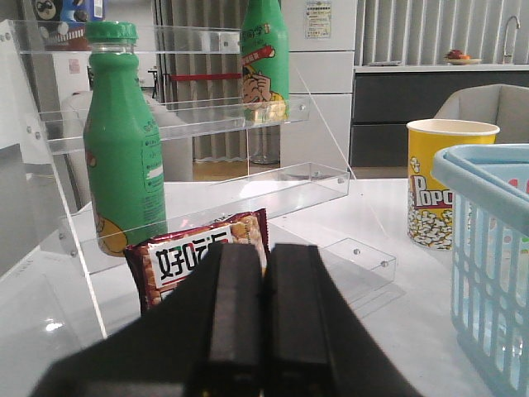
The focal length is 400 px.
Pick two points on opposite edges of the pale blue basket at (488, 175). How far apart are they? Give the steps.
Real size ≈ 21.1 cm
Opposite edges: (480, 145), (480, 373)
Size in pixels = 373 − 145 = 228 px
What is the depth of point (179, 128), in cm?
45.0
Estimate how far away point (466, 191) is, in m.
0.31
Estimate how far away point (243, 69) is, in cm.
53.4
